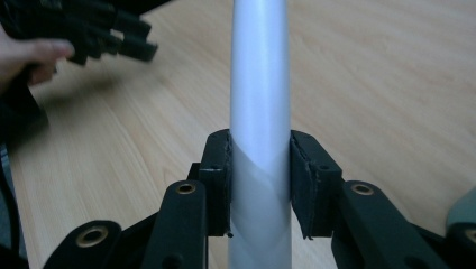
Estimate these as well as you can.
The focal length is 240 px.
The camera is 8 inches above the table.
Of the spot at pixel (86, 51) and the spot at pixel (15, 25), the spot at pixel (15, 25) is higher.
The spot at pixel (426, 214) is 0 inches above the table.
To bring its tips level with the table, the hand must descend 4 inches.
